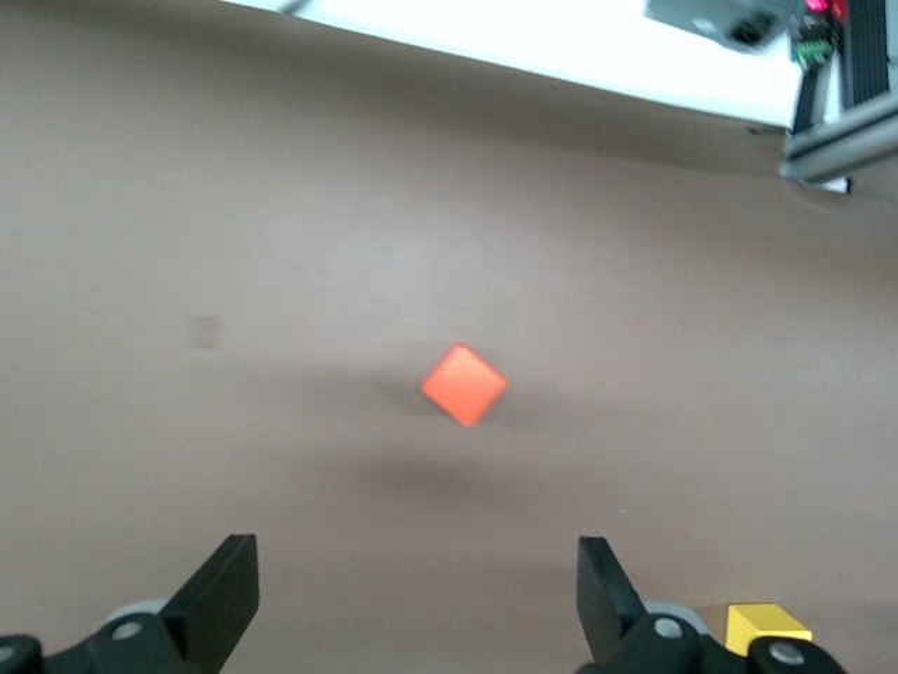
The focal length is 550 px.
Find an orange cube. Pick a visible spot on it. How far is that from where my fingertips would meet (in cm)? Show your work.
Where the fingertips would meet: pixel (419, 548), depth: about 16.4 cm
Orange cube: pixel (463, 385), depth: about 44.3 cm
Ahead = object depth - fingertip depth = 44.3 - 16.4 = 27.9 cm
Right of the fingertips: about 1.9 cm
Down from the fingertips: about -2.8 cm
Total distance = sqrt(ahead^2 + right^2 + down^2) = sqrt(27.9^2 + 1.9^2 + (-2.8)^2) = 28.1 cm
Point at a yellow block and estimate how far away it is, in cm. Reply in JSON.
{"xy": [749, 621], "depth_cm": 49.2}
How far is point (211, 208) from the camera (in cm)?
46.8
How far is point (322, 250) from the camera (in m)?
0.48
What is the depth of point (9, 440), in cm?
46.8
